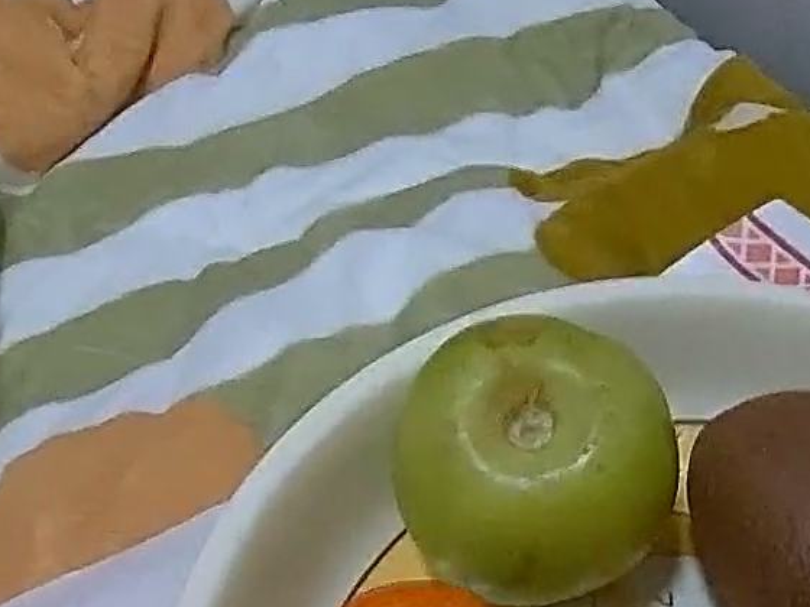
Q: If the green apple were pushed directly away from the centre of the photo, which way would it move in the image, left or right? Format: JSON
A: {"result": "right"}
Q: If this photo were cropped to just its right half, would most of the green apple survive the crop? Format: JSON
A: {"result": "yes"}
